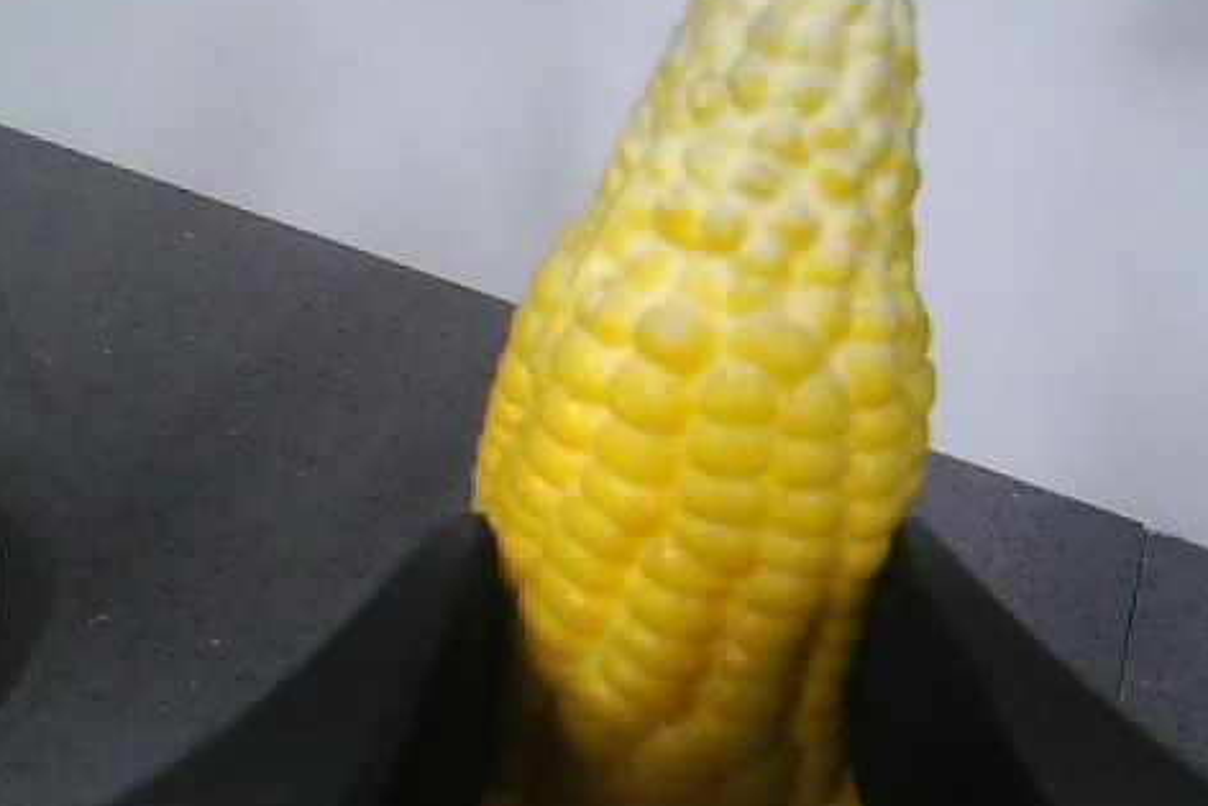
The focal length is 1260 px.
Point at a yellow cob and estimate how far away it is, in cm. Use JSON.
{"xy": [705, 436], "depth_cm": 9.6}
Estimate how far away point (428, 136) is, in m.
0.67
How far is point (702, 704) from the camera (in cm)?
10.1
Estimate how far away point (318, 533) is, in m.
0.59
